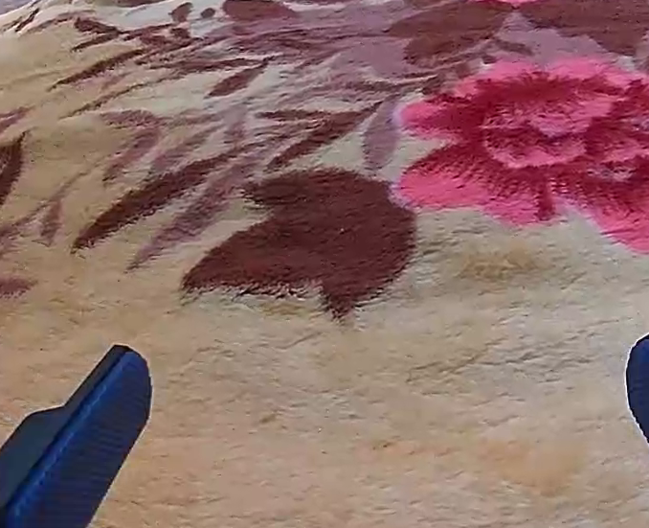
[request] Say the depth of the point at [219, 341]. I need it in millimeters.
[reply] ~231 millimeters
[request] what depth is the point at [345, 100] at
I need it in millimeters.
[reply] ~342 millimeters
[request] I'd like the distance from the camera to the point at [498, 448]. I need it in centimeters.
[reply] ~17.2 centimeters
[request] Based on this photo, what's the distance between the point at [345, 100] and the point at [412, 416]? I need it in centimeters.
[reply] ~21.3 centimeters
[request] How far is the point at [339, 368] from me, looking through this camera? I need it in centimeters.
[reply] ~21.4 centimeters
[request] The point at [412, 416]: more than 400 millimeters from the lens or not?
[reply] no
